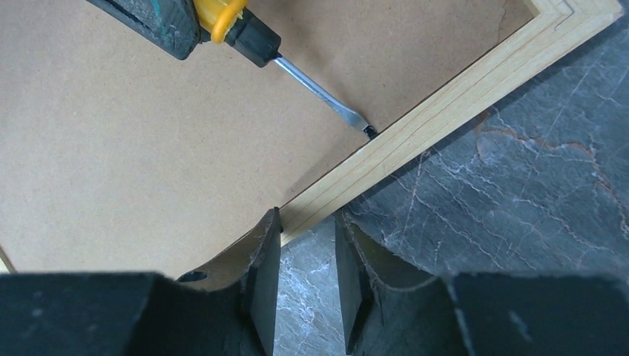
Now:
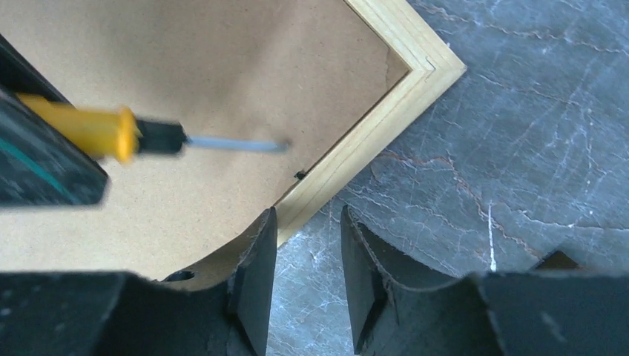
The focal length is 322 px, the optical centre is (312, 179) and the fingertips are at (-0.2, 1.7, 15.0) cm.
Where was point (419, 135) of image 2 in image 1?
[552, 110]
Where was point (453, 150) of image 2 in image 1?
[599, 136]
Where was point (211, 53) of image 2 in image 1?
out of view
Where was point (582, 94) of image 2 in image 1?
out of view
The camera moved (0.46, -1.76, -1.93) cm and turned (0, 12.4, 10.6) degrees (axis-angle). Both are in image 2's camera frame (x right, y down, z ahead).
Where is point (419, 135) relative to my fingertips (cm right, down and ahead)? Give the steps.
Match in image 1: (552, 110)
Lens distortion: small
Corrected for the turn = (552, 110) rotated by (0, -12.4, -10.6) degrees = (444, 86)
Parallax in y = 86 - 135 = -49 px
Pixels from centre = 86 - 179 = -93 px
Depth = (focal length · move down - pixels from centre · move ahead) / parallax = (322 · (-1.76) - (-93) · (-1.93)) / (-49) = (-566.72 - 179.49) / (-49) = -746.21 / (-49) = 15.2 cm
Right of the camera = (x - centre x) · depth / focal length = (419 - 312) · 15.2 / 322 = 5.1 cm
Down from the camera = (y - centre y) · depth / focal length = (135 - 179) · 15.2 / 322 = -2.1 cm
Offset = (right, down, depth) - fingertips = (5.1, -2.1, 15.2) - (-0.2, 1.7, 15.0) = (5.3, -3.8, 0.2) cm
Would the fingertips close on that exact spot? no
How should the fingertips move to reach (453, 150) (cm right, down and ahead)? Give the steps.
Match in image 1: (599, 136)
Lens distortion: small
Corrected for the turn = (599, 136) rotated by (0, -12.4, -10.6) degrees = (483, 103)
Parallax in y = 103 - 150 = -47 px
Pixels from centre = 103 - 179 = -76 px
Depth = (focal length · move down - pixels from centre · move ahead) / parallax = (322 · (-1.76) - (-76) · (-1.93)) / (-47) = (-566.72 - 146.68) / (-47) = -713.4 / (-47) = 15.2 cm
Right of the camera = (x - centre x) · depth / focal length = (453 - 312) · 15.2 / 322 = 6.7 cm
Down from the camera = (y - centre y) · depth / focal length = (150 - 179) · 15.2 / 322 = -1.4 cm
Offset = (right, down, depth) - fingertips = (6.7, -1.4, 15.2) - (-0.2, 1.7, 15.0) = (6.9, -3.1, 0.2) cm
Would the fingertips close on that exact spot? no
